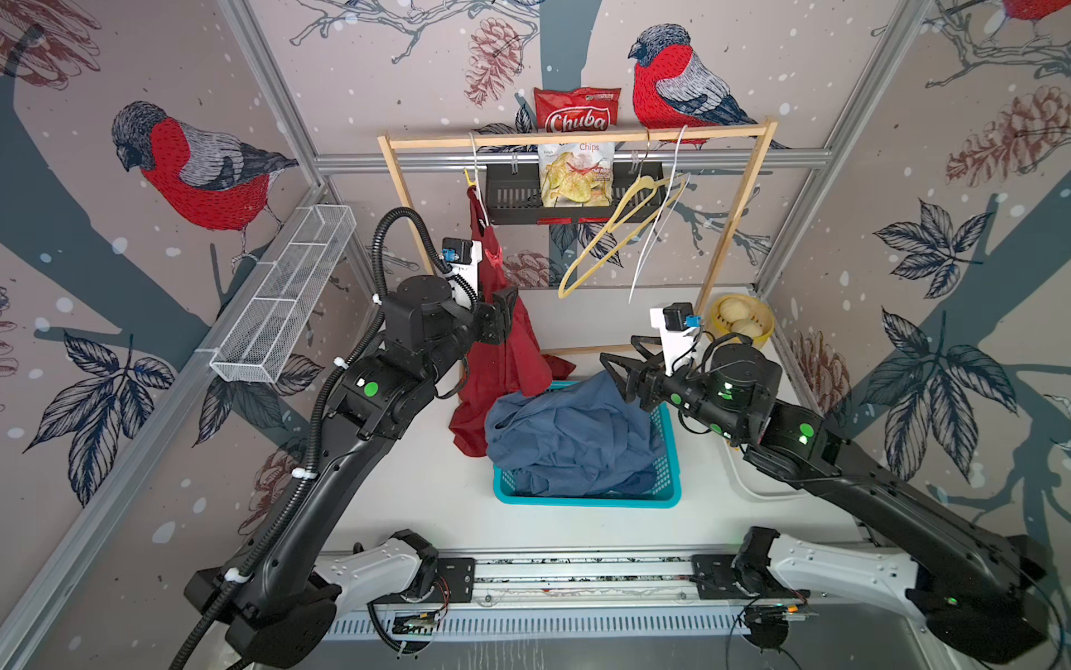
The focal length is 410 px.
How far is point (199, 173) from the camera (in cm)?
67.0
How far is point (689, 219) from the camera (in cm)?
113.0
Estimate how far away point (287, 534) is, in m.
0.378
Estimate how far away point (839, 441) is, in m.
0.454
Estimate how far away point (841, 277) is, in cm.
94.4
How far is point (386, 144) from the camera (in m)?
0.614
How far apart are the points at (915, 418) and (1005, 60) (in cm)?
59.2
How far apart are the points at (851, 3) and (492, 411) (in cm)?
100.0
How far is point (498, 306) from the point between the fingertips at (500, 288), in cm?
10.3
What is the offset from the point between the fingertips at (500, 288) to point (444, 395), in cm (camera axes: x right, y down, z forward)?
-6.1, 14.8, -9.9
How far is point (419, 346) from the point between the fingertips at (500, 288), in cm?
21.6
